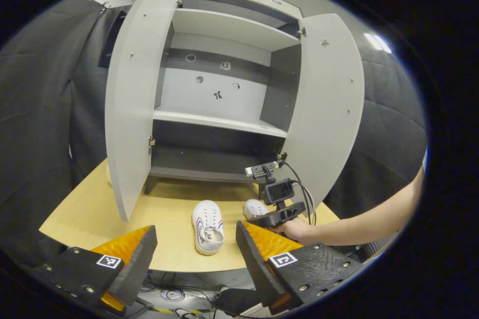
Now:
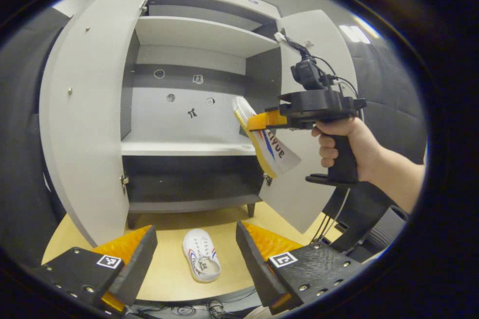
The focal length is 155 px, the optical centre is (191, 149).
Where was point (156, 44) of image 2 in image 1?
[189, 33]
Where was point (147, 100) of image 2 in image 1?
[177, 79]
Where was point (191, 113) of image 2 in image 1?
[216, 94]
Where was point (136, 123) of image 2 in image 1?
[165, 98]
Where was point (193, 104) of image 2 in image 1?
[219, 87]
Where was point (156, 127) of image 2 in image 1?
[183, 104]
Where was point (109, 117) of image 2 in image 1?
[149, 85]
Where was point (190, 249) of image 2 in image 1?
[198, 217]
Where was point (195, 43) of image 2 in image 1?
[225, 34]
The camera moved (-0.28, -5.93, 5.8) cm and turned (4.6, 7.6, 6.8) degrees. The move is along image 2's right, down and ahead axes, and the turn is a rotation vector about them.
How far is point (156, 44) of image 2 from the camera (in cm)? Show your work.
Same point in image 1: (189, 33)
Lens distortion: too large to triangulate
Depth ~ 48.2 cm
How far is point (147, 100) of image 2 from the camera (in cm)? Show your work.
Same point in image 1: (177, 79)
Lens distortion: too large to triangulate
Depth ~ 55.4 cm
